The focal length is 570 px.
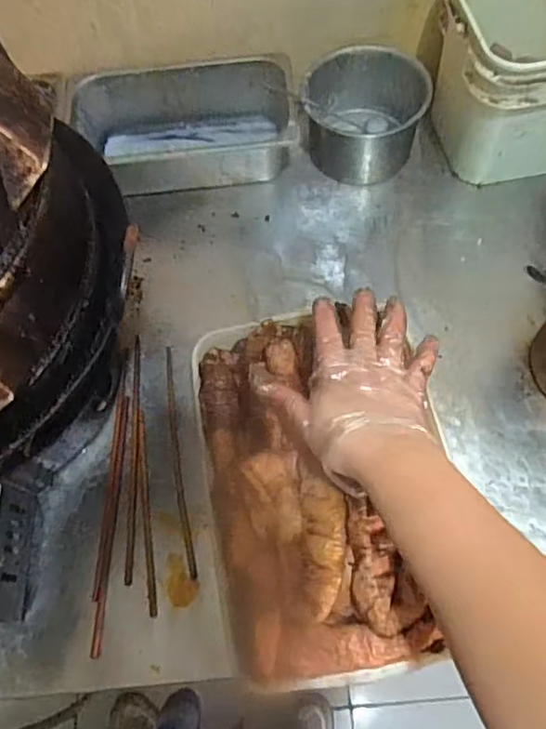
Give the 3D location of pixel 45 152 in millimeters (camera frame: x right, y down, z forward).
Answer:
(-153, -143, 384)

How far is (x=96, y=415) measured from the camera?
0.705m

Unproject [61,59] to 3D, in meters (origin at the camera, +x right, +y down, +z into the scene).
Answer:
(-0.291, -0.419, 0.783)

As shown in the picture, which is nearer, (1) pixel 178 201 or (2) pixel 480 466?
(2) pixel 480 466

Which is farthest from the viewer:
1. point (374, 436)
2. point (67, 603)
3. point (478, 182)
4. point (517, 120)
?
point (478, 182)

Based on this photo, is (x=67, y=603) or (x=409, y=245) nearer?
(x=67, y=603)

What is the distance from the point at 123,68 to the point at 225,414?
542mm

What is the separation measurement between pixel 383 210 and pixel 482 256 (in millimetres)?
147

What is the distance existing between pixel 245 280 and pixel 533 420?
40.2 centimetres

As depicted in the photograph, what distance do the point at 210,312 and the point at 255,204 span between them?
0.178 meters

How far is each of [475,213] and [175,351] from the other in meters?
0.465

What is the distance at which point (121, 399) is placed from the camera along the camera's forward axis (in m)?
0.714

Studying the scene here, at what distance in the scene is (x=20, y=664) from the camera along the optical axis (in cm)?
58.7

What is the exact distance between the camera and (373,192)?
82.7cm

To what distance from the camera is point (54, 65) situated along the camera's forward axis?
0.789 metres

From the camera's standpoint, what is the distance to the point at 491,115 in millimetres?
720

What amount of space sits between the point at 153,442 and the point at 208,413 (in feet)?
0.483

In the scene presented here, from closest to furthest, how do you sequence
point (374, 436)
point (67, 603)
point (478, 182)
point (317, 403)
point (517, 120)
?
point (374, 436) → point (317, 403) → point (67, 603) → point (517, 120) → point (478, 182)

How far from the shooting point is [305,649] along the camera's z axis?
483 millimetres

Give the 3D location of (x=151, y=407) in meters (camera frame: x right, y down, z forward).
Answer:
(-0.151, 0.054, 0.707)

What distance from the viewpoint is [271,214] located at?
2.631 ft

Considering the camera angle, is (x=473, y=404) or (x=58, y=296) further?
(x=473, y=404)

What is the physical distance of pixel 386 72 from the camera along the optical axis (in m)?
0.803
